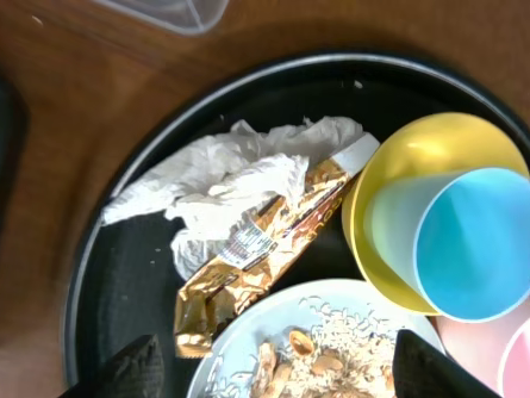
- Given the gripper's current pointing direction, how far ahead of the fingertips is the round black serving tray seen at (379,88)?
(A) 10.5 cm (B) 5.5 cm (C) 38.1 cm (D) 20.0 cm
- D
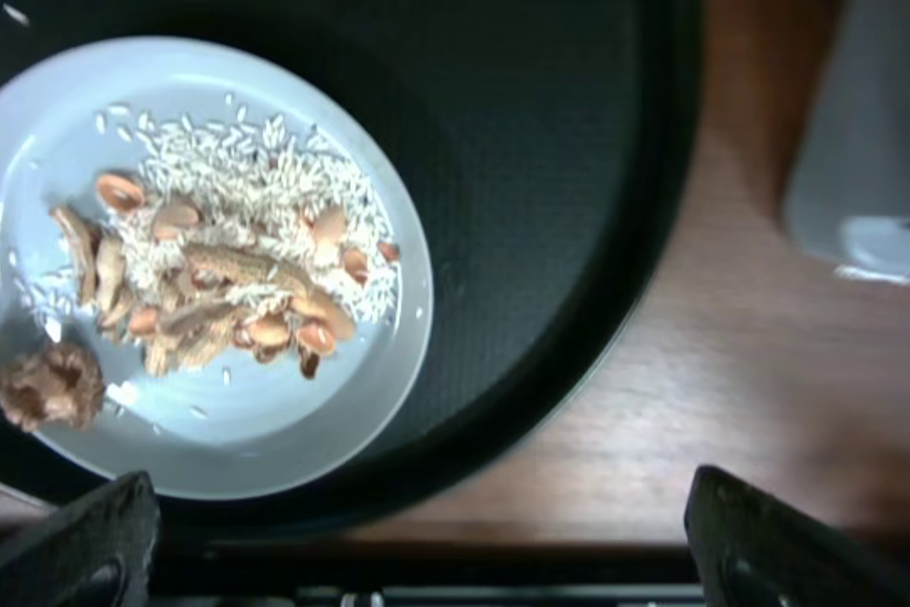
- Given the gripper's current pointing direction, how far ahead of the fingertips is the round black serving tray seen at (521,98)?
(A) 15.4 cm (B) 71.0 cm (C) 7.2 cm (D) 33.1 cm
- A
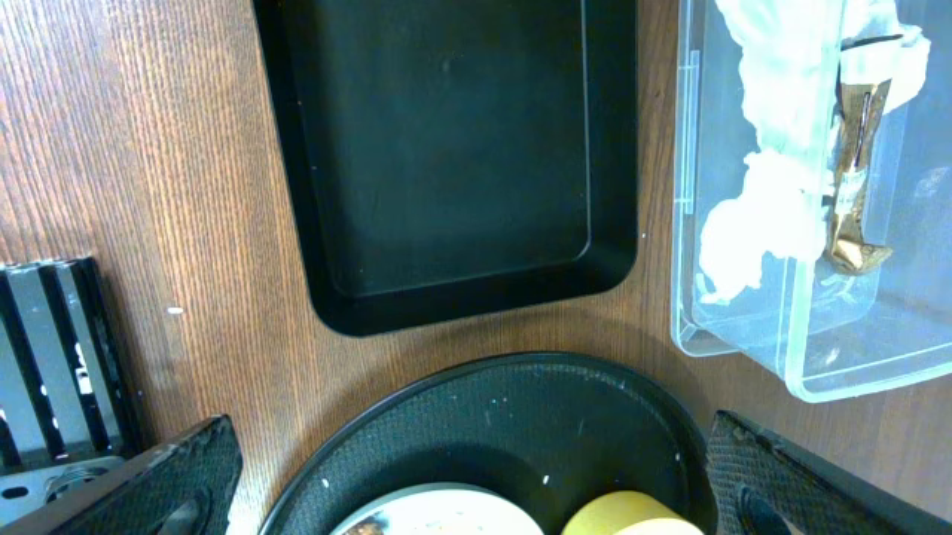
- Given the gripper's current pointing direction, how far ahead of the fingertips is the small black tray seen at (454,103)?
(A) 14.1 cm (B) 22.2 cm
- B
